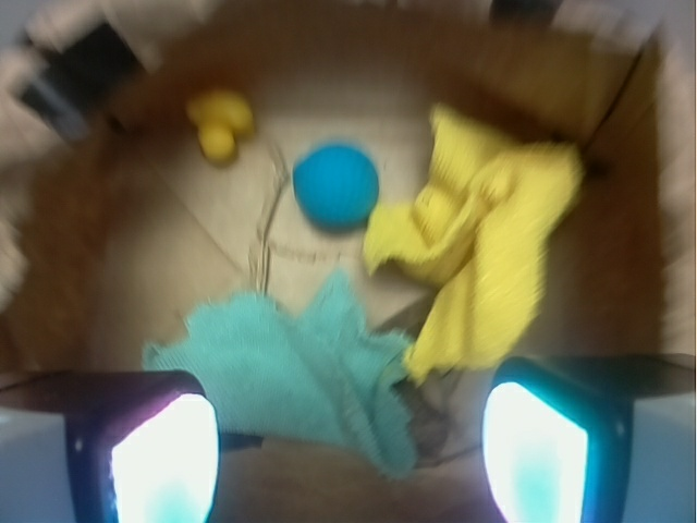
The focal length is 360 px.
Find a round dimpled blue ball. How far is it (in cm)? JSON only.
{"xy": [335, 185], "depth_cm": 15.2}
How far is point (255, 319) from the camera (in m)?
0.16
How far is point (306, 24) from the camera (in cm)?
13.8
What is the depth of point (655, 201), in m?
0.09
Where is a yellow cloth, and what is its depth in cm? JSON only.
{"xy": [485, 251], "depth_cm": 12.2}
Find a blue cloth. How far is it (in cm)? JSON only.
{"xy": [289, 376], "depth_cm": 16.3}
